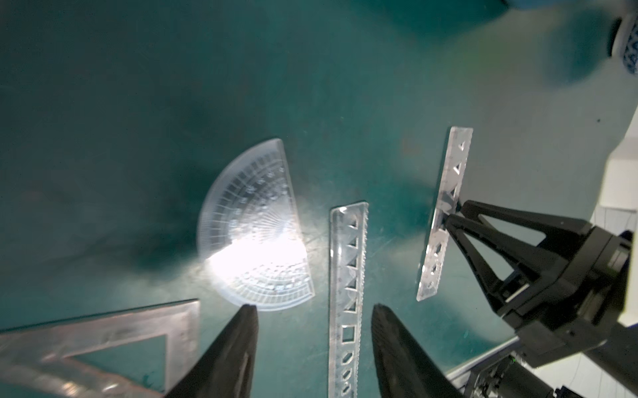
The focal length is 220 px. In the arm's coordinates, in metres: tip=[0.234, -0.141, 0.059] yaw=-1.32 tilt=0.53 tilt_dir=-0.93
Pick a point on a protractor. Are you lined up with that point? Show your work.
Protractor: pixel (255, 228)
Going straight down, the gripper lands at: (277, 260)
Offset right in the picture ≈ -0.011 m
Offset up in the picture ≈ 0.022 m
Picture right, in the arm's axes = (cos(yaw), sin(yaw)) = (cos(-1.32), sin(-1.32)) = (0.248, -0.969)
Picture up, in the arm's axes = (-sin(yaw), cos(yaw)) = (0.969, 0.248)
Move = offset right × picture right + offset up × picture up = -0.011 × (0.248, -0.969) + 0.022 × (0.969, 0.248) = (0.019, 0.016) m
Goal = tip + move = (0.234, -0.141) + (0.019, 0.016) = (0.253, -0.125) m
Distance to move = √(0.019² + 0.016²) = 0.025 m
Lined up (within 0.02 m)? 0.025 ≥ 0.02, so no
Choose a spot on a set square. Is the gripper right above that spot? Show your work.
Set square: pixel (103, 331)
Going straight down, the gripper lands at: (277, 260)
Offset right in the picture ≈ -0.084 m
Offset up in the picture ≈ -0.012 m
Picture right, in the arm's axes = (cos(yaw), sin(yaw)) = (cos(-1.32), sin(-1.32)) = (0.248, -0.969)
Picture up, in the arm's axes = (-sin(yaw), cos(yaw)) = (0.969, 0.248)
Move = offset right × picture right + offset up × picture up = -0.084 × (0.248, -0.969) + (-0.012) × (0.969, 0.248) = (-0.032, 0.078) m
Goal = tip + move = (0.234, -0.141) + (-0.032, 0.078) = (0.202, -0.063) m
Distance to move = √((-0.032)² + 0.078²) = 0.084 m
Lined up (within 0.02 m)? 0.084 ≥ 0.02, so no
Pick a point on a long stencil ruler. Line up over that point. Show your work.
Long stencil ruler: pixel (348, 275)
Going straight down, the gripper lands at: (277, 260)
Offset right in the picture ≈ 0.055 m
Offset up in the picture ≈ -0.027 m
Picture right, in the arm's axes = (cos(yaw), sin(yaw)) = (cos(-1.32), sin(-1.32)) = (0.248, -0.969)
Picture up, in the arm's axes = (-sin(yaw), cos(yaw)) = (0.969, 0.248)
Move = offset right × picture right + offset up × picture up = 0.055 × (0.248, -0.969) + (-0.027) × (0.969, 0.248) = (-0.013, -0.060) m
Goal = tip + move = (0.234, -0.141) + (-0.013, -0.060) = (0.221, -0.201) m
Distance to move = √((-0.013)² + (-0.060)²) = 0.061 m
Lined up before the move (within 0.02 m)? 0.061 ≥ 0.02, so no
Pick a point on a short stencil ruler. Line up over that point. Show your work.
Short stencil ruler: pixel (452, 173)
Going straight down, the gripper lands at: (277, 260)
Offset right in the picture ≈ 0.165 m
Offset up in the picture ≈ 0.035 m
Picture right, in the arm's axes = (cos(yaw), sin(yaw)) = (cos(-1.32), sin(-1.32)) = (0.248, -0.969)
Picture up, in the arm's axes = (-sin(yaw), cos(yaw)) = (0.969, 0.248)
Move = offset right × picture right + offset up × picture up = 0.165 × (0.248, -0.969) + 0.035 × (0.969, 0.248) = (0.075, -0.151) m
Goal = tip + move = (0.234, -0.141) + (0.075, -0.151) = (0.309, -0.292) m
Distance to move = √(0.075² + (-0.151)²) = 0.169 m
Lined up before the move (within 0.02 m)? 0.169 ≥ 0.02, so no
